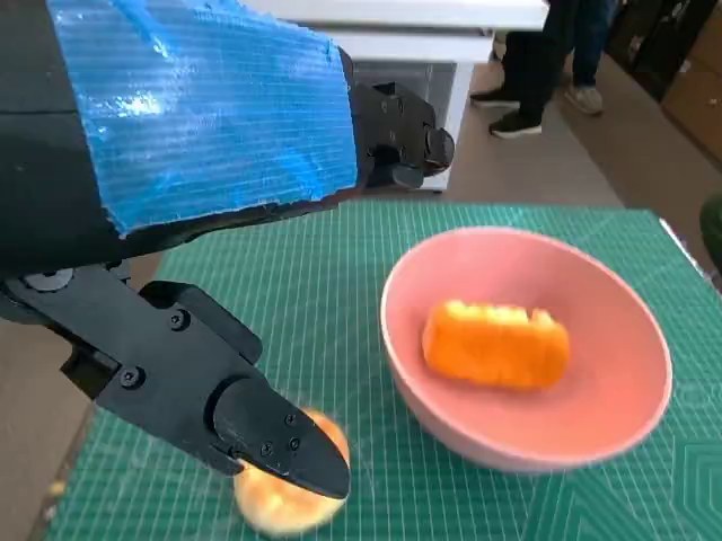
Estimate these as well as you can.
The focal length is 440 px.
**Question:** At what distance from the camera does the bowl @ (607,402) appear?
**Answer:** 30.5 cm

**Question:** Could you tell me how long the bread @ (485,344) is in the real world?
**Answer:** 10.5 cm

**Question:** Need depth of the bread @ (485,344) from the camera.
**Answer:** 31.9 cm

